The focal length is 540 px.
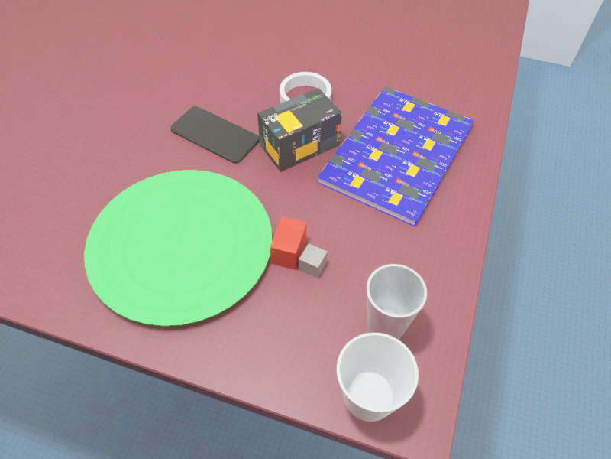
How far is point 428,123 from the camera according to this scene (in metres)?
0.925

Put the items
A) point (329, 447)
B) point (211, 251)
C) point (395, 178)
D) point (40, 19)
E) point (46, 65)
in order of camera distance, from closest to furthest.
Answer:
point (211, 251)
point (395, 178)
point (46, 65)
point (40, 19)
point (329, 447)

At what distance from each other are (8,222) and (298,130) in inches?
18.09

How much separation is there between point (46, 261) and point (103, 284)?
0.106 m

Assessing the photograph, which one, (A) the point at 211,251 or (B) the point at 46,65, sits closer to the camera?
(A) the point at 211,251

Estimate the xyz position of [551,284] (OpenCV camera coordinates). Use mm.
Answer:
(746, 168, 1639)

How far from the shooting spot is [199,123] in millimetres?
928

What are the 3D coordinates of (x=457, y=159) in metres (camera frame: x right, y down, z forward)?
(0.253, -0.116, 0.897)

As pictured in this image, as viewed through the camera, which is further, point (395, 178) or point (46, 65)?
point (46, 65)

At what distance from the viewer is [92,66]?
102.4 centimetres

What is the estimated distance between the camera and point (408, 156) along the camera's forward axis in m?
0.881

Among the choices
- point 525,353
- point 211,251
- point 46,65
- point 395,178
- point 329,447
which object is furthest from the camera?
point 525,353

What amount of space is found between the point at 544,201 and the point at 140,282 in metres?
1.499

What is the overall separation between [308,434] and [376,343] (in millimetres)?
845

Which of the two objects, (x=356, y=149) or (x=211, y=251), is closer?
(x=211, y=251)

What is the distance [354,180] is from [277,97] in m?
0.243

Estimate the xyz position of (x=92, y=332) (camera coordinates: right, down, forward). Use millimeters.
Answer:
(-282, 136, 715)

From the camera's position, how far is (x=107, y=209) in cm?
81.1

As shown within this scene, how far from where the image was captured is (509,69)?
1031 millimetres

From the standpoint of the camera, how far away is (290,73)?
1018 mm

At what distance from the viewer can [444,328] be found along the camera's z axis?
723 mm

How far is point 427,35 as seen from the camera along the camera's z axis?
42.85 inches

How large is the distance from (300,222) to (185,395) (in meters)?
0.867
